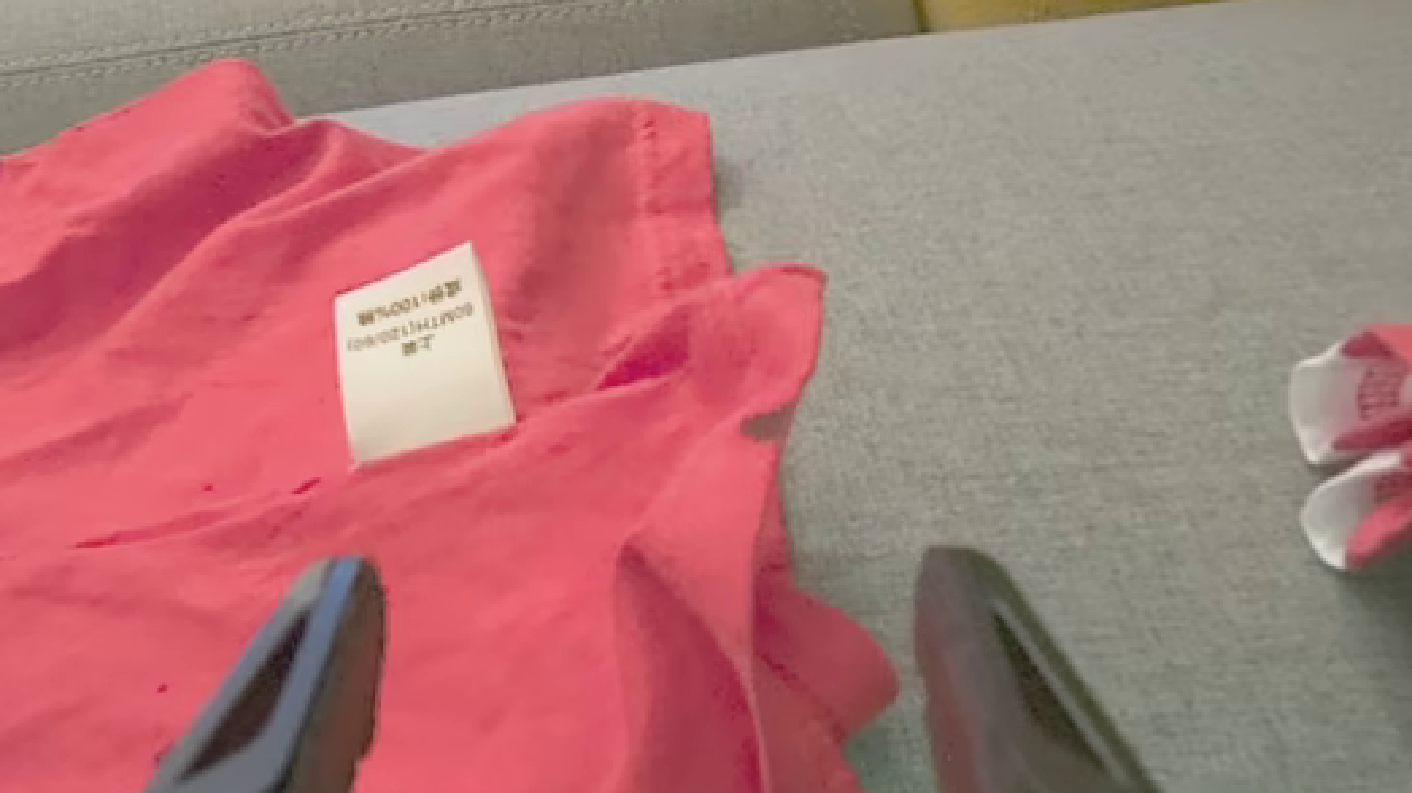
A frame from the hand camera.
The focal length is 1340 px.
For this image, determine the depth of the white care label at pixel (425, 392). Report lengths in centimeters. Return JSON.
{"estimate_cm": 21}
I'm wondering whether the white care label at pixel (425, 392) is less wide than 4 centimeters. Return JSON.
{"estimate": true}
